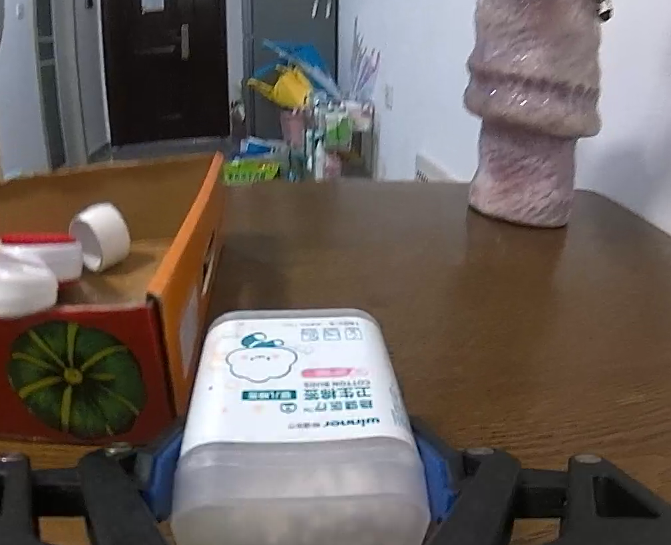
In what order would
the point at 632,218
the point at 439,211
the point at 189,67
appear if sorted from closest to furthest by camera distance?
the point at 439,211 < the point at 632,218 < the point at 189,67

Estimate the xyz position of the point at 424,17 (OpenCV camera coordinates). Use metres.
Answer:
(0.274, -0.763, 1.327)

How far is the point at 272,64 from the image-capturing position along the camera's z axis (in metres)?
2.621

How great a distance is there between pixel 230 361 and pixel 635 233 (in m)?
0.502

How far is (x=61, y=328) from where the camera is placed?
15.7 centimetres

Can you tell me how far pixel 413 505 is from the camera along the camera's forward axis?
0.319 ft

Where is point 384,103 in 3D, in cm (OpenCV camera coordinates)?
(19.4, -65.5, 183.8)

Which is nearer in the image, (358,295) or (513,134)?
(358,295)

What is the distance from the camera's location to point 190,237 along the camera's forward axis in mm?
214

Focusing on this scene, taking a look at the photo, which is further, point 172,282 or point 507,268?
point 507,268

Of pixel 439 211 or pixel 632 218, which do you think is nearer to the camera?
pixel 439 211

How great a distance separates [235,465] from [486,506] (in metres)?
0.054

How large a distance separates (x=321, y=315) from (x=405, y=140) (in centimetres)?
154.4

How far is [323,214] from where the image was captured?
1.496 ft

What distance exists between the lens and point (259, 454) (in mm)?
103

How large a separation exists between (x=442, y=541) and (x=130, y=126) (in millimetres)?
4935

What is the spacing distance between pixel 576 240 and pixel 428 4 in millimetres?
1121

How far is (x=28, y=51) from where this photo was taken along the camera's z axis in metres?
2.643

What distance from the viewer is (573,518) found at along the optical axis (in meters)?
0.066

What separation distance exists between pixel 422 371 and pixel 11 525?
0.215m

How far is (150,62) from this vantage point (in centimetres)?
411.8

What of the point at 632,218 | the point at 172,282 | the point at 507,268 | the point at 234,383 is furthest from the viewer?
the point at 632,218

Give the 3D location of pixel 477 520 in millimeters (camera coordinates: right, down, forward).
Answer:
(23, 38, 69)
